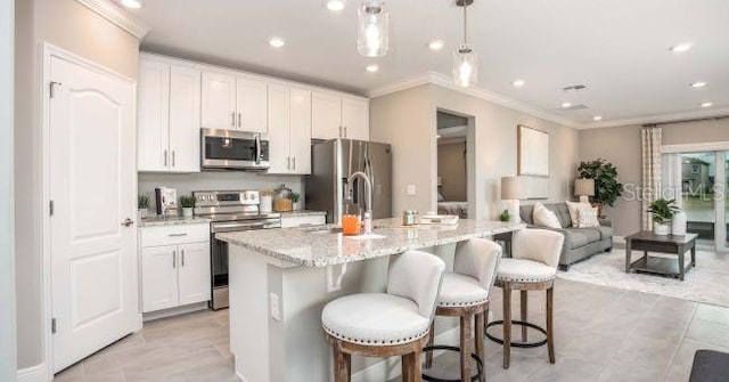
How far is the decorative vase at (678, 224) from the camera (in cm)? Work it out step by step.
Edge pixels: (679, 211), (678, 235)
True span ≈ 34.2 cm
Span in the image = √((679 - 678)² + (235 - 211)²) = 24 px
Focal length ≈ 380 px
Depth = focal length × true span / span in the image = 380 × 34.2 / 24 = 541.5 cm
